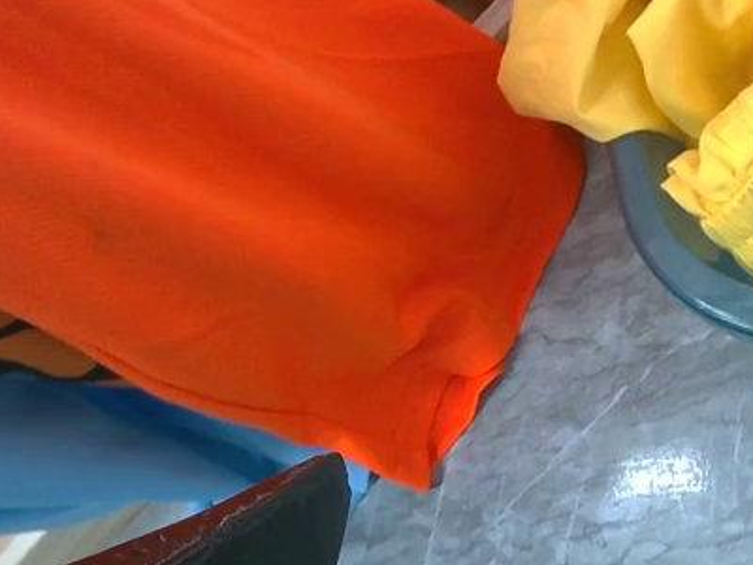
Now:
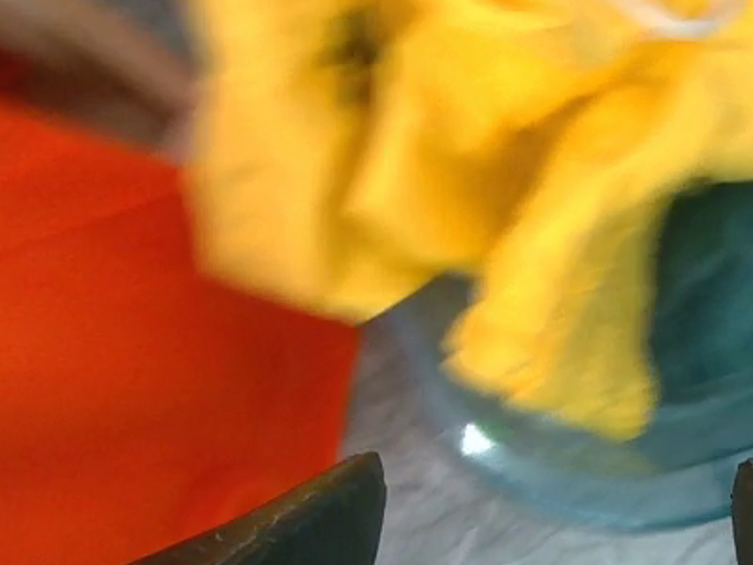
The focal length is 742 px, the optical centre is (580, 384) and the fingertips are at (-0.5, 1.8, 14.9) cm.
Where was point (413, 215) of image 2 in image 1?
[669, 60]
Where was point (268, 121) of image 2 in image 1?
out of view
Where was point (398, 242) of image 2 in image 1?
[651, 78]
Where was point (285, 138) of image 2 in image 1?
out of view
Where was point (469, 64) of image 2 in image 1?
out of view
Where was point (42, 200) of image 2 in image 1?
[390, 33]
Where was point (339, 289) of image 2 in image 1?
[594, 107]
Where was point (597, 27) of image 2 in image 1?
out of view
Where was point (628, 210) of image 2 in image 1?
out of view
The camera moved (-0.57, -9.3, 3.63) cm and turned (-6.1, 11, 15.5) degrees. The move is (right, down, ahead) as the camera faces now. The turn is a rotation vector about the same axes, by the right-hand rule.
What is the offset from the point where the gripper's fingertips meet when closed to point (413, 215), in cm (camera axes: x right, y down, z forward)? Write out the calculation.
In image 1: (669, 60)
Lens distortion: small
With the camera's turn undone = (669, 60) rotated by (6.1, -11, -15.5) degrees = (422, -34)
Disparity in y = -34 − 215 = -249 px
Pixels from centre = -34 − 384 = -418 px
Depth = (focal length × move down − pixels from centre × move ahead) ÷ disparity = (742 × (-9.3) − (-418) × 3.63) ÷ (-249) = (-6900.6 − (-1517.34)) ÷ (-249) = -5383.26 ÷ (-249) = 21.6 cm
Right of the camera = (x − centre x) × depth ÷ focal length = (413 − 580) × 21.6 ÷ 742 = -4.9 cm
Down from the camera = (y − centre y) × depth ÷ focal length = (215 − 384) × 21.6 ÷ 742 = -4.9 cm
From the fingertips = (right, down, depth) − fingertips = (-4.9, -4.9, 21.6) − (-0.5, 1.8, 14.9) = (-4.4, -6.7, 6.7) cm
Would the fingertips close on that exact spot? no
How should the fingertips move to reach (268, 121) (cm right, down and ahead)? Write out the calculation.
In image 1: out of view, so can't triangulate
Depth ≈ 20.0 cm
Right of the camera = (x − centre x) × depth ÷ focal length = (268 − 580) × 20.0 ÷ 742 = -8.4 cm
Down from the camera = (y − centre y) × depth ÷ focal length = (121 − 384) × 20.0 ÷ 742 = -7.1 cm
From the fingertips = (right, down, depth) − fingertips = (-8.4, -7.1, 20.0) − (-0.5, 1.8, 14.9) = (-7.9, -8.9, 5.1) cm
Would the fingertips close on that exact spot? no
